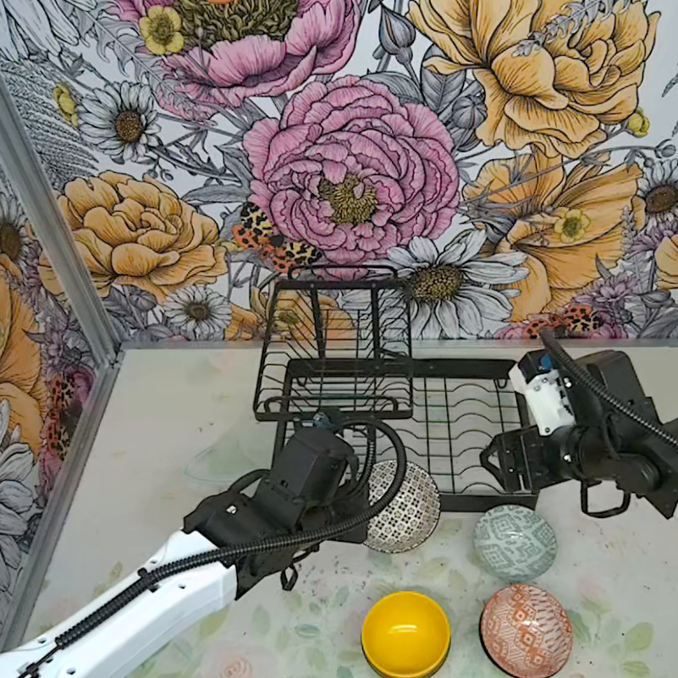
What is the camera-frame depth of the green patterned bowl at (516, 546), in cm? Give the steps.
Opposite edges: (487, 575), (545, 516)
True span ~ 12.2 cm
Span in pixels = sqrt((545 - 487)**2 + (575 - 516)**2) = 83 px
Focal length ~ 640 px
Depth = focal length * true span / span in pixels = 640 * 12.2 / 83 = 94.1 cm
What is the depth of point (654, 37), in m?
0.864
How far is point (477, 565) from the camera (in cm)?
93.9
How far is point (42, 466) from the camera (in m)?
1.060
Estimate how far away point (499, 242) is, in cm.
110.8
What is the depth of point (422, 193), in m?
1.040
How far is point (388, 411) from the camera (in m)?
0.813
